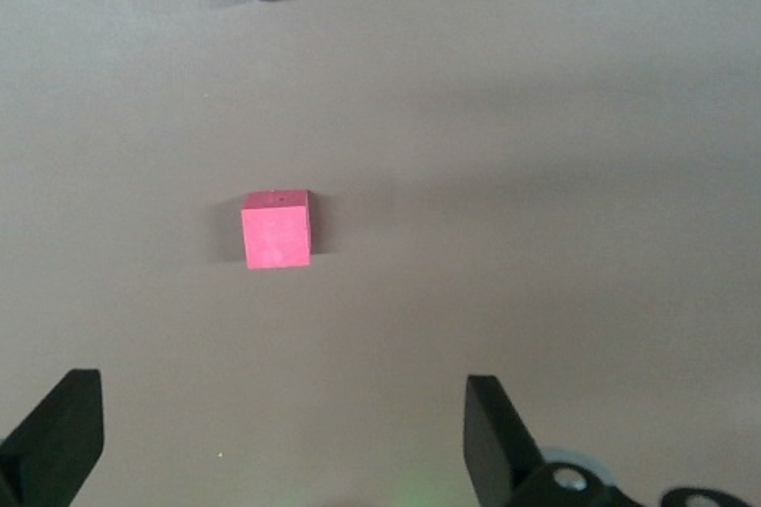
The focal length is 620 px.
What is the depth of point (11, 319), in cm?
65.6
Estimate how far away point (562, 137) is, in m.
0.615
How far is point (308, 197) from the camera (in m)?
0.625
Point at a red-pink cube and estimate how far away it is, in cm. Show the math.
Location: (275, 217)
Edges: (274, 190), (277, 266)
Size in the image = √((277 − 274)² + (266 − 190)²) = 76 px
Actual size ≈ 7.6 cm
Depth = focal length × actual size ÷ size in the image = 620 × 7.6 ÷ 76 = 62.0 cm
